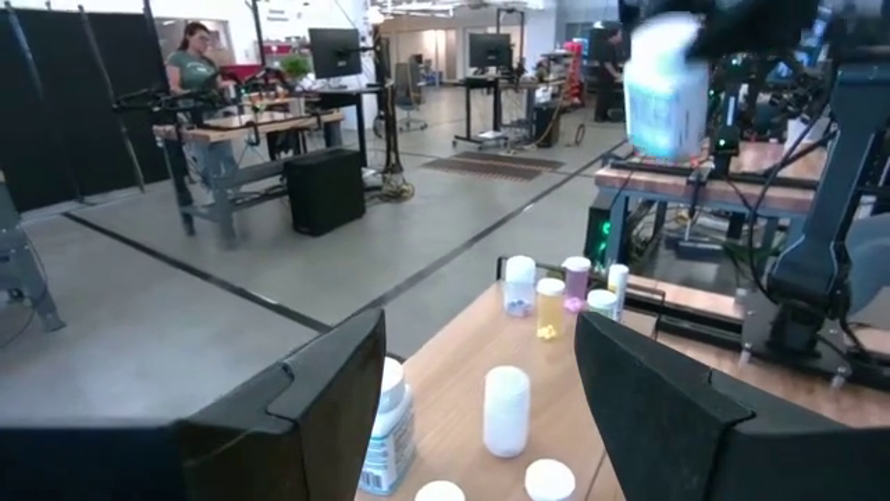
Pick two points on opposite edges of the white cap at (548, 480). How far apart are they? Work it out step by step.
Physical size: about 2.7 cm
Edge pixels: (524, 480), (575, 480)
Size in the image = 575 - 524 = 51 px
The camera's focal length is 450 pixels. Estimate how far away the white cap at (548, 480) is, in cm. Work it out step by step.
Distance from the camera = focal length * physical size / size in the image = 450 * 2.7 / 51 = 23.8 cm
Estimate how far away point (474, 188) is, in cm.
462.7
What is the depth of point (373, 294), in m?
2.628
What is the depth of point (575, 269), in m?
0.497
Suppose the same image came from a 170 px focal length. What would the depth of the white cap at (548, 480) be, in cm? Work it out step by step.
Distance from the camera = focal length * physical size / size in the image = 170 * 2.7 / 51 = 9.0 cm
